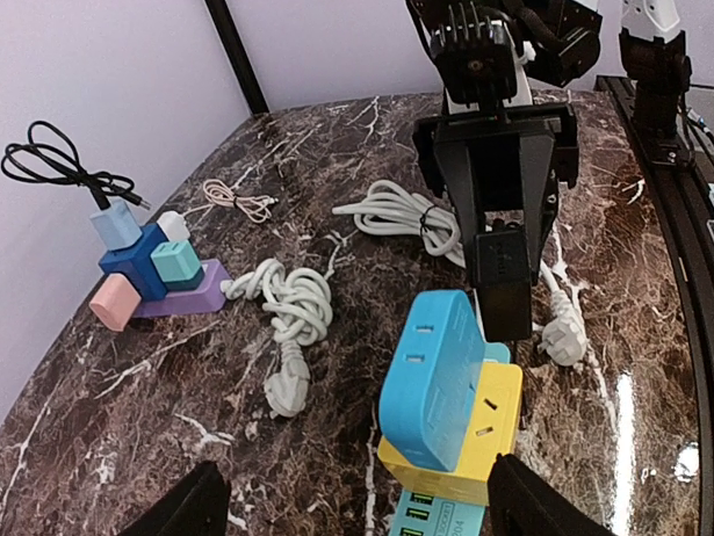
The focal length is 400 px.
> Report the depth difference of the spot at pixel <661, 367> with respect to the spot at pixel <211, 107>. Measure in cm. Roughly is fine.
-52 centimetres
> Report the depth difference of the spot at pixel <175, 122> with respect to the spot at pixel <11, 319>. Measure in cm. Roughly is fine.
27 centimetres
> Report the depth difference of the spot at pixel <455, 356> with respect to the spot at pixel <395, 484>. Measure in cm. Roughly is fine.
-9 centimetres
